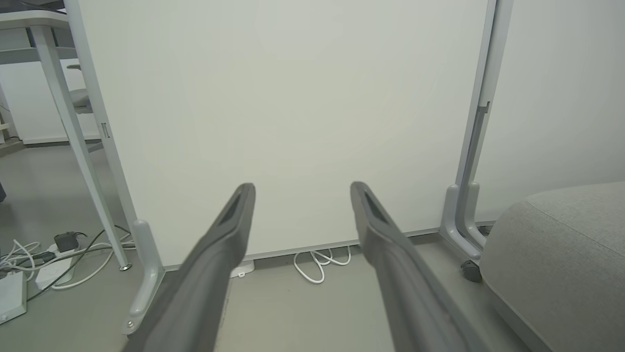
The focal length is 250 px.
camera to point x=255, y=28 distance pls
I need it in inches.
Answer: 22.2
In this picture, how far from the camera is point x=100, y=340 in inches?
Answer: 24.7
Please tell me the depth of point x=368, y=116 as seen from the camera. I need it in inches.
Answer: 27.2
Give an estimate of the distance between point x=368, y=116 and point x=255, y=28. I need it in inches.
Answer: 14.0
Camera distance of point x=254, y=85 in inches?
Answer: 24.1
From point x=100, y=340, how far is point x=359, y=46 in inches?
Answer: 39.7
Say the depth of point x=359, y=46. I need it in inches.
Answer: 24.3
